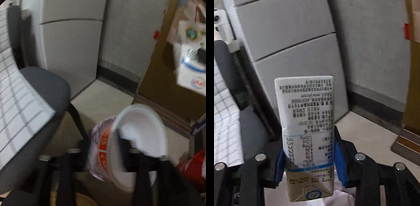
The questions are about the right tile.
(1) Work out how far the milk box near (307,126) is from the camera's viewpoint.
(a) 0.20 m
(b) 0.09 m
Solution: b
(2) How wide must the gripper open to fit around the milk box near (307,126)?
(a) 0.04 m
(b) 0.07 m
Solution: a
